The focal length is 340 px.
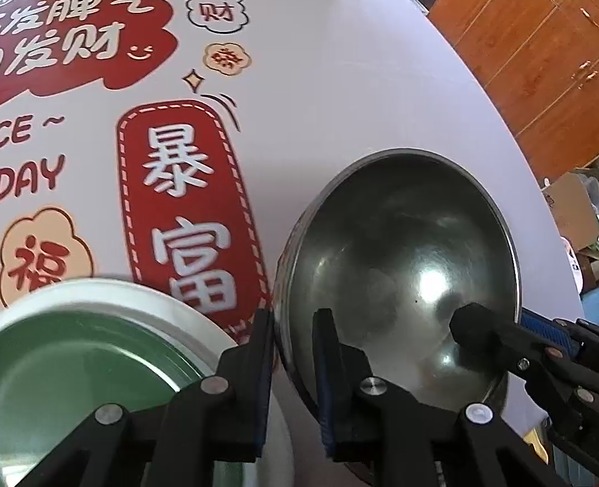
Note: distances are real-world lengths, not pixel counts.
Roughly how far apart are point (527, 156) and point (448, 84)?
4.780ft

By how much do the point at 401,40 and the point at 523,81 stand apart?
4.824 feet

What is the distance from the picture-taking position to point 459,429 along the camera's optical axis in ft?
0.214

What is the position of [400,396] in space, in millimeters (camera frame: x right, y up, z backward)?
(25, -37, -75)

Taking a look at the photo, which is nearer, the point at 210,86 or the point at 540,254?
the point at 210,86

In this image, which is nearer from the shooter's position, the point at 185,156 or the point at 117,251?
the point at 117,251

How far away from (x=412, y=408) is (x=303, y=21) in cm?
45.9

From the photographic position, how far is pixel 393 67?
402 millimetres

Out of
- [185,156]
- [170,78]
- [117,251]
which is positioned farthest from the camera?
[170,78]

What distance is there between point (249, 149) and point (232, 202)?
5.4 centimetres

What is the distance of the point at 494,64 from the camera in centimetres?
149.0

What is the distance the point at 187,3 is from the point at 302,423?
468 mm

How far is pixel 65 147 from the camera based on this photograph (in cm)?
23.0

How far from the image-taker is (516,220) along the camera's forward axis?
0.365 metres

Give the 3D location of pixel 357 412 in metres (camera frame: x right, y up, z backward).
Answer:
(0.014, -0.040, -0.073)

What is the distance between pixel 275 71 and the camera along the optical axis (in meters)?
0.330

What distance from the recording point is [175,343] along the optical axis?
180 millimetres

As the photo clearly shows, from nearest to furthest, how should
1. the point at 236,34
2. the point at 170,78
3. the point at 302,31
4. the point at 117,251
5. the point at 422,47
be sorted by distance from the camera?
1. the point at 117,251
2. the point at 170,78
3. the point at 236,34
4. the point at 302,31
5. the point at 422,47

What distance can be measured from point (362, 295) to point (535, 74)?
186.5cm

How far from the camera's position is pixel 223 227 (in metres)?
0.249

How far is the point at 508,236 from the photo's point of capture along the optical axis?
0.132 metres

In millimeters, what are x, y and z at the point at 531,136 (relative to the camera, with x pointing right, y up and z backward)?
(1213, 543, -1431)

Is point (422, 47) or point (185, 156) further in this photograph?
point (422, 47)
